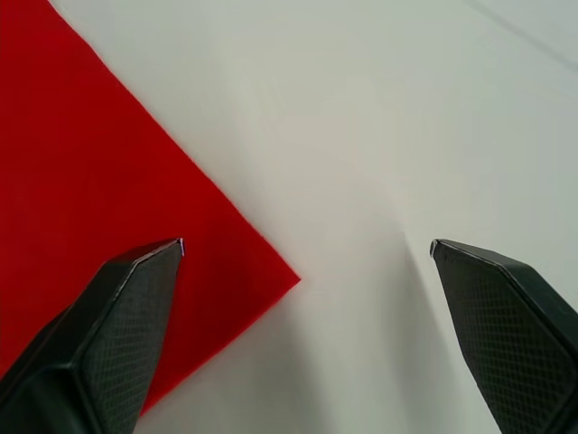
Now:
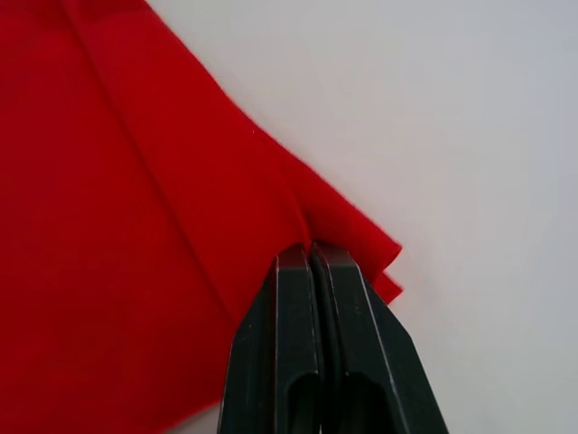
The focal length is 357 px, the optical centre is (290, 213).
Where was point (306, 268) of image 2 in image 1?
on the gripper
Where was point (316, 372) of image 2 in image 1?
on the gripper
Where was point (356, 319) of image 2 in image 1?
on the gripper
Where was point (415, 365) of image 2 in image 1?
on the gripper
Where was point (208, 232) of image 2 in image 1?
out of view
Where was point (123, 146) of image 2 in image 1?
out of view
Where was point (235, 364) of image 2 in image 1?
on the gripper
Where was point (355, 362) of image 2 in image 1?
on the gripper
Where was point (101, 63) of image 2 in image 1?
out of view
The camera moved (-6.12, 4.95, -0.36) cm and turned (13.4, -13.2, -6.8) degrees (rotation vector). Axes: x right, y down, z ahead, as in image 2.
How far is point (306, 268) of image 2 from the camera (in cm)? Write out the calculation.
Match in image 1: it moves with the camera, so can't triangulate
Estimated depth ≈ 7.2 cm
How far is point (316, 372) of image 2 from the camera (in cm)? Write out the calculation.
Match in image 1: it moves with the camera, so can't triangulate
Estimated depth ≈ 5.4 cm
